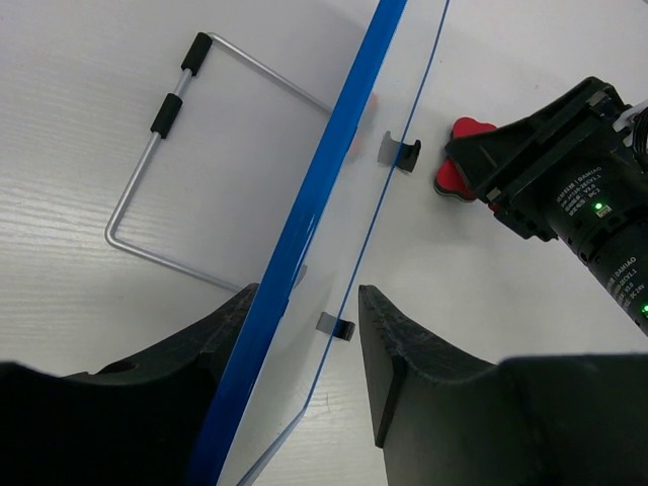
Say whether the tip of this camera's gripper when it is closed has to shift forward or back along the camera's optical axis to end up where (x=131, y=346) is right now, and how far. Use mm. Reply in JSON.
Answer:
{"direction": "forward", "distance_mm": 83}

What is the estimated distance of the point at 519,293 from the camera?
15.13 inches

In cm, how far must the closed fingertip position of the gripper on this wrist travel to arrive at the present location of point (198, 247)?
13.0

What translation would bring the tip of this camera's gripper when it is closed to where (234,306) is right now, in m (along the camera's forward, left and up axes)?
(-0.032, 0.022, -0.001)

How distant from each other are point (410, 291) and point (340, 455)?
0.135m

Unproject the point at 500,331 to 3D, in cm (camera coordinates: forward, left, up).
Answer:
(37.0, -16.3, -7.8)

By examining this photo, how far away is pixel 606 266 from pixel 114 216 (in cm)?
27.8

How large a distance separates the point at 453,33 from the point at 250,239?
0.273 metres

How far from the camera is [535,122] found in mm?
263

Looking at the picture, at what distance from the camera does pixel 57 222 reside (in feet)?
0.721

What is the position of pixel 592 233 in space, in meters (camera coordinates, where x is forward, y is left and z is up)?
(0.219, -0.149, 0.009)

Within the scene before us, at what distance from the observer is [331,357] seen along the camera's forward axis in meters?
0.290

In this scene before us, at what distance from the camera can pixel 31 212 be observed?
0.215 meters

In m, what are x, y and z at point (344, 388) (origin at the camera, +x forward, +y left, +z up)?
(0.294, -0.013, -0.104)

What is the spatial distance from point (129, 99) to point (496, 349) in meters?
0.357

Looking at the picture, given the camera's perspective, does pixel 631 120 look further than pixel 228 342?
Yes

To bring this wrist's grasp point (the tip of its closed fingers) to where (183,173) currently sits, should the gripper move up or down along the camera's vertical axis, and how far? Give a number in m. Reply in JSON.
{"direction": "up", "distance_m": 0.064}

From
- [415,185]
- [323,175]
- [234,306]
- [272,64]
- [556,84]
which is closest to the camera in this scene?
[323,175]

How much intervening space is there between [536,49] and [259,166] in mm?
342

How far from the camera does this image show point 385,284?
315 mm

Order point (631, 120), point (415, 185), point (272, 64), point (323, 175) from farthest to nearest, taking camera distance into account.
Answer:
1. point (415, 185)
2. point (272, 64)
3. point (631, 120)
4. point (323, 175)

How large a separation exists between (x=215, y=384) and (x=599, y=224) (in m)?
0.221

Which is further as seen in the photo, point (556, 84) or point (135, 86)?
point (556, 84)

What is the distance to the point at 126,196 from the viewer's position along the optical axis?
0.770 ft

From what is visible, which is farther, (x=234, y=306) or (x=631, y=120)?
(x=631, y=120)

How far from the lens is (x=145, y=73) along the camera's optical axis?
244mm

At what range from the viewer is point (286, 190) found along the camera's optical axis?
0.282 meters
